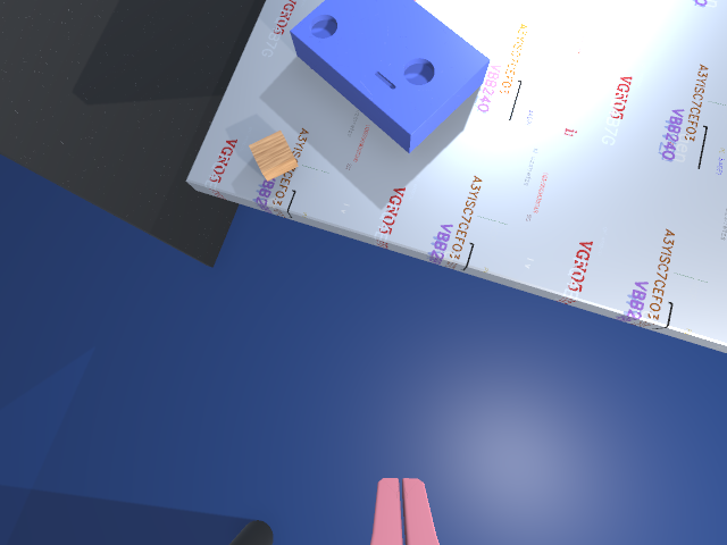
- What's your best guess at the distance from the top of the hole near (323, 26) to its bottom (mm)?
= 7
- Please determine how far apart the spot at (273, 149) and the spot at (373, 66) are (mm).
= 132
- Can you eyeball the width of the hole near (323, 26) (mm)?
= 30
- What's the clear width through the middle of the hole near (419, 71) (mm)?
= 31
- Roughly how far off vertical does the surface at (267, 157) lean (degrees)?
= 90
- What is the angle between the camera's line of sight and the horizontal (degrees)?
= 77
